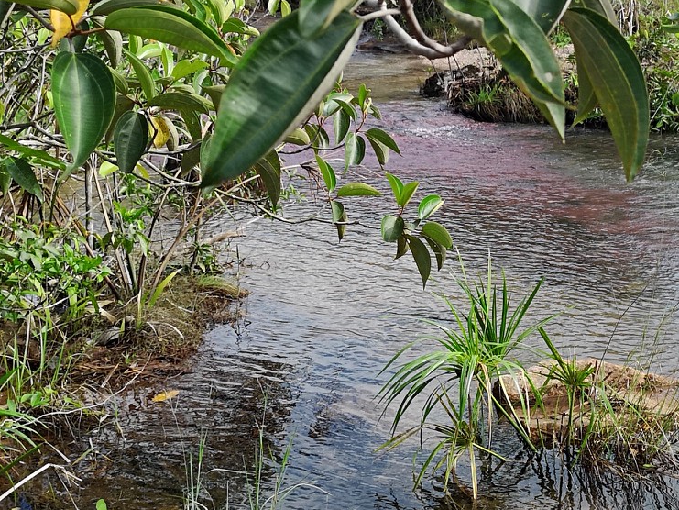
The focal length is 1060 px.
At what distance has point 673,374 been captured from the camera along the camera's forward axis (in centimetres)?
405

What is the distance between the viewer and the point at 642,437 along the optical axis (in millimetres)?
3391

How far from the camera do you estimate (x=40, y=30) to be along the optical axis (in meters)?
3.00

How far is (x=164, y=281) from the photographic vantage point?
446cm

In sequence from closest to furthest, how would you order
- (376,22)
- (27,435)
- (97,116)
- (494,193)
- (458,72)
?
1. (376,22)
2. (97,116)
3. (27,435)
4. (494,193)
5. (458,72)

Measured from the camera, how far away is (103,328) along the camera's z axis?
4269 mm

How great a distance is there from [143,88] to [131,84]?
41 millimetres

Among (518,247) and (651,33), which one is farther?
(651,33)

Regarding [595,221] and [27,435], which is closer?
[27,435]

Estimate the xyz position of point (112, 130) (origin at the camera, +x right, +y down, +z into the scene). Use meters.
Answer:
(-0.34, -0.19, 1.70)

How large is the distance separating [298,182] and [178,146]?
14.4ft

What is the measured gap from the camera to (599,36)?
2.62 feet

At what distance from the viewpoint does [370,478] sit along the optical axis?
3406mm

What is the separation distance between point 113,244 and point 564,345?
6.05 feet

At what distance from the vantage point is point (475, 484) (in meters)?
3.20

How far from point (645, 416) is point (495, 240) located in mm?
2580

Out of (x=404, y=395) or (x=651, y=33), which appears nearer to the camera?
(x=404, y=395)

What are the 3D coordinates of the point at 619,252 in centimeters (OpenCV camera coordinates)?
(156, -1, 576)

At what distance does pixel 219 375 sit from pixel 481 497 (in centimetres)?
130

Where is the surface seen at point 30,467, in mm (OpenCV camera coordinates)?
(-900, 631, 3372)

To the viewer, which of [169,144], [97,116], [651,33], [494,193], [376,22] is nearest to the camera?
[376,22]

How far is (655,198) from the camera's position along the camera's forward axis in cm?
696

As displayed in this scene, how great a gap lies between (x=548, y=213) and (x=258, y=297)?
7.64ft
